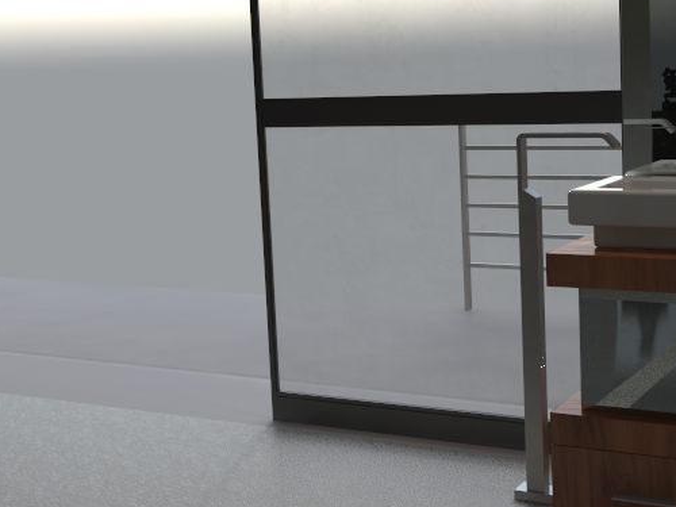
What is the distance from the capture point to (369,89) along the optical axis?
6.40 meters

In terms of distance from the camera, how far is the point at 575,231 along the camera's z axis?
5.82m

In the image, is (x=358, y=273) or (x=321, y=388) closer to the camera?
(x=358, y=273)

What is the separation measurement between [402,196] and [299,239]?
27.9 inches

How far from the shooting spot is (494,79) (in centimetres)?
606

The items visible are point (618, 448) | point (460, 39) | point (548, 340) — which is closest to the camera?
point (618, 448)

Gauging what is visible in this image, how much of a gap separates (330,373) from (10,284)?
3029 mm

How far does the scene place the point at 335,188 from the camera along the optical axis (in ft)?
21.6

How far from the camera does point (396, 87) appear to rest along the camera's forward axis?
6.38m

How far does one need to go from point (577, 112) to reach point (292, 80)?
3.45m

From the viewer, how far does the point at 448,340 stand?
9.53m

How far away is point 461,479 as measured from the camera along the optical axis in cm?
342

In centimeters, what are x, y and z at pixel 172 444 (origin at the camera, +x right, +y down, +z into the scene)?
(-53, 61, 391)

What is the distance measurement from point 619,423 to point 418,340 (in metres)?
6.86

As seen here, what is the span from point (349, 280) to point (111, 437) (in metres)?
2.61

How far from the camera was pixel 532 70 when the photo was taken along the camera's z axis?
596 cm

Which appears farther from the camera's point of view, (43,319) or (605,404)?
(43,319)

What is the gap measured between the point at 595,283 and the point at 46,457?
191 centimetres

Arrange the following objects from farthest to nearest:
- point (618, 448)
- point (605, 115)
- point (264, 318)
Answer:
point (264, 318) → point (605, 115) → point (618, 448)

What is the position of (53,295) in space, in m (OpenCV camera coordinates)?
(-1.53, 0.22, 6.65)

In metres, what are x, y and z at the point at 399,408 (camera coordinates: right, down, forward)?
(0.20, 0.49, 3.84)

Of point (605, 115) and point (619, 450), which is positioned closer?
point (619, 450)

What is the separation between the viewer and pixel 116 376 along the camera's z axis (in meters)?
4.82
